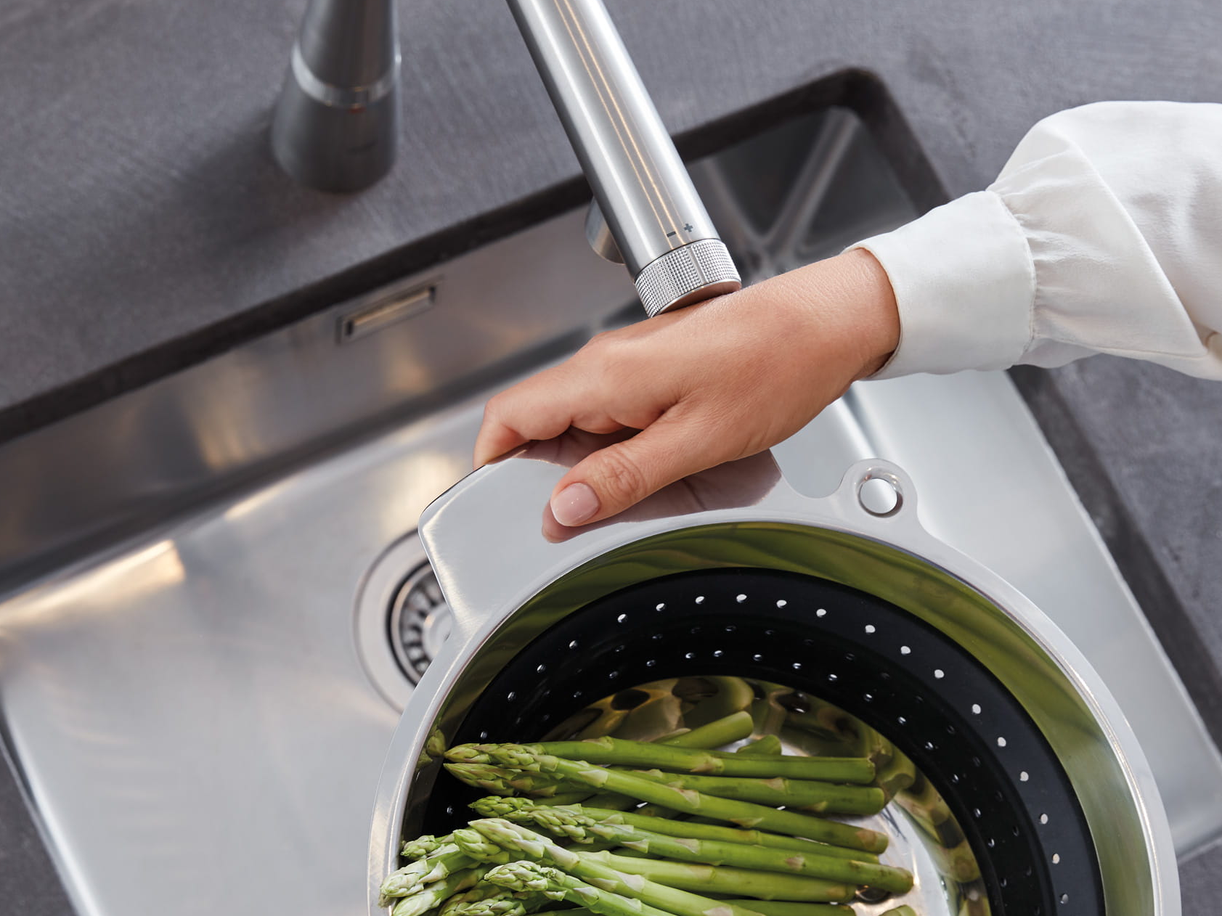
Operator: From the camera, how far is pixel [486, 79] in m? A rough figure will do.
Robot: 0.79 m
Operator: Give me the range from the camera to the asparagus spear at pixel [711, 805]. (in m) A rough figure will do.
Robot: 0.67 m
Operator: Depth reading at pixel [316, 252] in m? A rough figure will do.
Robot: 0.77 m
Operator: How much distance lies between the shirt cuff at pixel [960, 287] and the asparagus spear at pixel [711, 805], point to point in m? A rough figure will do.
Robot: 0.20 m
